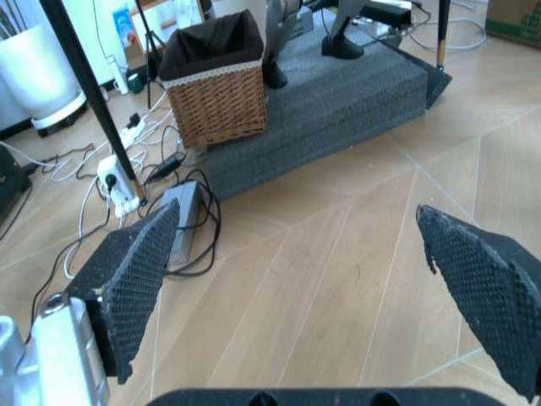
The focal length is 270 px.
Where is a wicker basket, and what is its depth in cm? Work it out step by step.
Location: (218, 106)
Edge pixels: (175, 115), (264, 94)
Size in pixels = √((264 - 175)² + (115 - 94)²) = 91 px
Actual size ≈ 28.5 cm
Distance = focal length · actual size / size in pixels = 270 · 28.5 / 91 = 84.6 cm
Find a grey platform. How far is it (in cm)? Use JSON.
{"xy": [335, 105], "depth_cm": 91.4}
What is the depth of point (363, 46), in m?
1.133
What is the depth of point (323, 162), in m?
0.928
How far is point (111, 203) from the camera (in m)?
1.152
